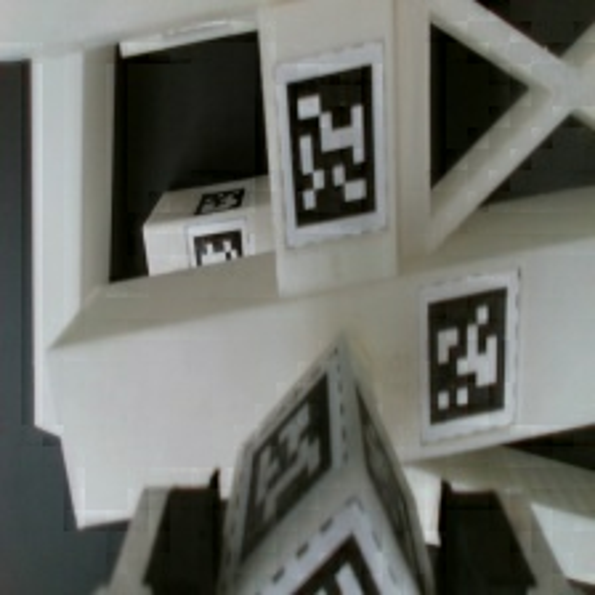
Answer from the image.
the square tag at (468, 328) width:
2.3 centimeters.
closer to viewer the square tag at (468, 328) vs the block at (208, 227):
The square tag.
